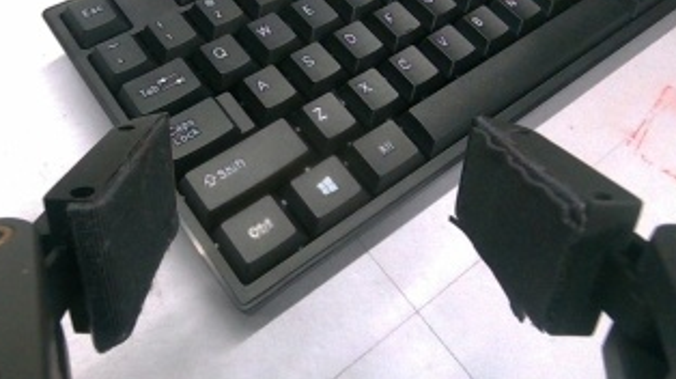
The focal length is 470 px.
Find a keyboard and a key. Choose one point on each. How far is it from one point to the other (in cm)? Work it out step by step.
Keyboard: at (321, 48), depth ≈ 16.0 cm
Key: at (261, 160), depth ≈ 14.0 cm
Difference across the image ≈ 4.4 cm
Depth difference = 16.0 − 14.0 = 2.0 cm
Straight-line distance = √(difference across the image² + depth difference²) = √(4.4² + 2.0²) = 4.8 cm
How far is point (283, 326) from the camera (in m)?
0.136
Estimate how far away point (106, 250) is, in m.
0.076
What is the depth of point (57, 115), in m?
0.164
